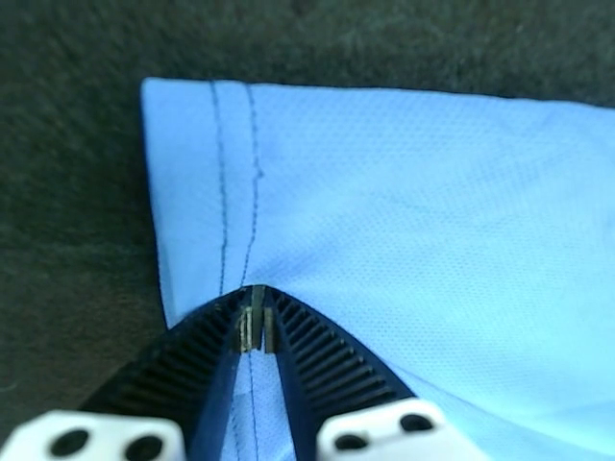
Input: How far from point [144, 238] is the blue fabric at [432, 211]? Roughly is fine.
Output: 8 centimeters.
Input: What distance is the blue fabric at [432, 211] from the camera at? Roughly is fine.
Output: 13 centimeters.
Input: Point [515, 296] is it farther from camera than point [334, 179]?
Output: Yep.
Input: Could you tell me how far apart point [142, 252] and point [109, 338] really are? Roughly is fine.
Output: 4 centimeters.
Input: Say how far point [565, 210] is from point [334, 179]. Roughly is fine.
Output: 7 centimeters.
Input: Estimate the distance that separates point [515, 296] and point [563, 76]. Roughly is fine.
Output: 7 centimeters.
